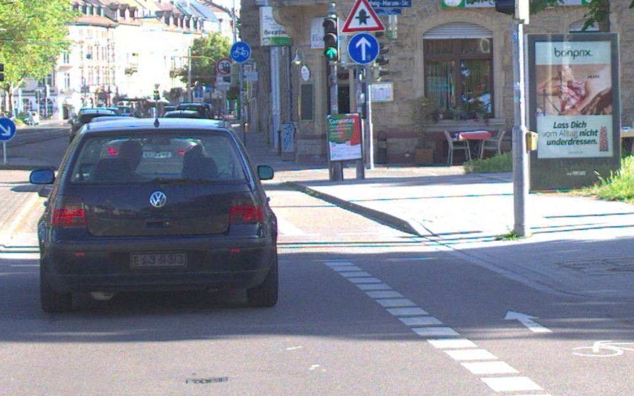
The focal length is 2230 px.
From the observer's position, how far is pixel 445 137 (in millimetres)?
56908

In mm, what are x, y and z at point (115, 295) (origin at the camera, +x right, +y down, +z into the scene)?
(-1368, 654, 15212)

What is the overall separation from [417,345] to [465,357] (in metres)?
0.74

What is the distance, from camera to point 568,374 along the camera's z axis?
12158 mm

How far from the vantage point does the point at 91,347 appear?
14.2 metres

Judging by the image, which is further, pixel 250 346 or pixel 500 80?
pixel 500 80

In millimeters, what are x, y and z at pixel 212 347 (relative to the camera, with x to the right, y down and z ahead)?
(-657, 934, 14097)

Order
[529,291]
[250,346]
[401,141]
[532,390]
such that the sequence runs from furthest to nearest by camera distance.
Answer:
1. [401,141]
2. [529,291]
3. [250,346]
4. [532,390]

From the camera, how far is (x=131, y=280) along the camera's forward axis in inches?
596

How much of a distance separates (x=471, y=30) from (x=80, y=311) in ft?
139

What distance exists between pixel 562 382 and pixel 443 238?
1331cm

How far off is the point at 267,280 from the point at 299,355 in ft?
6.22

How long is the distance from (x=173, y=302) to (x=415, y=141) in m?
42.1

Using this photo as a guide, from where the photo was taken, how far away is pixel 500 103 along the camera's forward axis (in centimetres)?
6071

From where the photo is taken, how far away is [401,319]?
1565cm

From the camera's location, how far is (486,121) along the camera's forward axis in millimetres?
56916

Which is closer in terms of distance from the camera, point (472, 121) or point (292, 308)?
point (292, 308)

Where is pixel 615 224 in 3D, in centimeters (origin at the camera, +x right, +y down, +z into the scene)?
(344, 30, 2554)

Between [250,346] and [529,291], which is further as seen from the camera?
[529,291]

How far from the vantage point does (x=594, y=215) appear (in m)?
27.6

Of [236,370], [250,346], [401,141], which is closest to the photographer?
[236,370]

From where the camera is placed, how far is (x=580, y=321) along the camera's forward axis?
15239 millimetres

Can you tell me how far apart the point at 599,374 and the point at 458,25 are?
45230 millimetres
